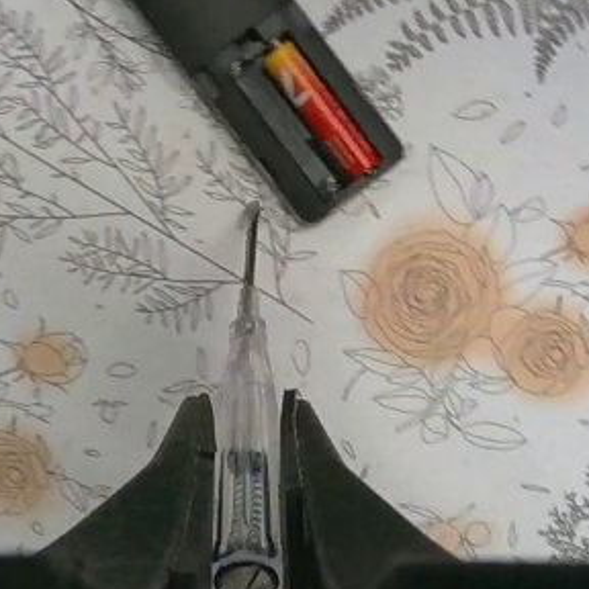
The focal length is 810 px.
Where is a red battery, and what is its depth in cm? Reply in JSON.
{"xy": [291, 70], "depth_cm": 22.5}
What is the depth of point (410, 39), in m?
0.238
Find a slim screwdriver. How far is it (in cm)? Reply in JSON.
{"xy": [246, 561], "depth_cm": 9.8}
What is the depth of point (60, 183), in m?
0.239
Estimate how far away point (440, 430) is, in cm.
25.1
